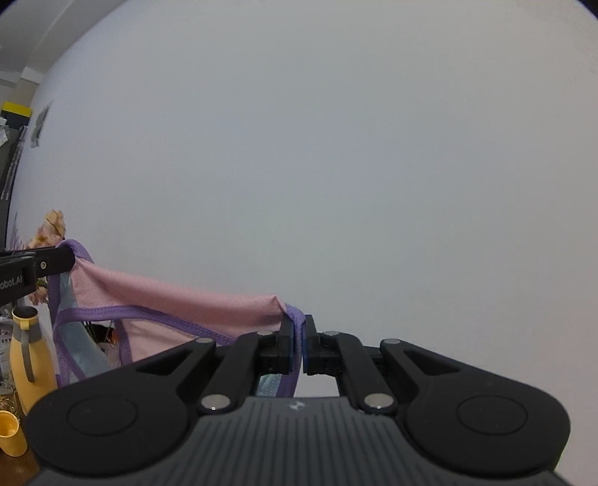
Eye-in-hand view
- Depth of the plain white wall at (336, 150) from the viewer, in inches? No need to be exact.
- 17 in
- Depth of the spot at pixel (455, 221) from the viewer, in inches? No need to be exact.
- 15 in
- Depth of the spot at pixel (353, 137) from the viewer, in inches? No need to be exact.
- 17 in
